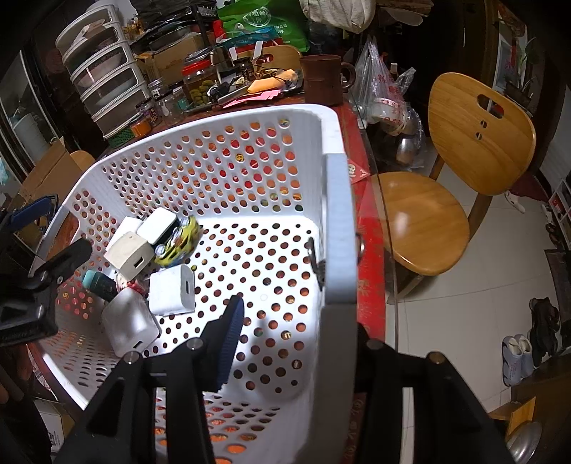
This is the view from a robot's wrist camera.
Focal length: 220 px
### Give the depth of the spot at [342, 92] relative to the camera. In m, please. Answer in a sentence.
In this image, the depth of the spot at [342, 92] is roughly 0.384 m.

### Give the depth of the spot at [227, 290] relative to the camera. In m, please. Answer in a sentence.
In this image, the depth of the spot at [227, 290] is roughly 0.198 m.

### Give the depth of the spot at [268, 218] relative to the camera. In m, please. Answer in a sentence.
In this image, the depth of the spot at [268, 218] is roughly 0.234 m.

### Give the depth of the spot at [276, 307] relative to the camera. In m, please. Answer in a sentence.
In this image, the depth of the spot at [276, 307] is roughly 0.184 m.

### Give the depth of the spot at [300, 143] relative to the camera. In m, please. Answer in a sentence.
In this image, the depth of the spot at [300, 143] is roughly 0.158 m.

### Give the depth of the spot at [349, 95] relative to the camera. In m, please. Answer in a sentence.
In this image, the depth of the spot at [349, 95] is roughly 0.441 m.

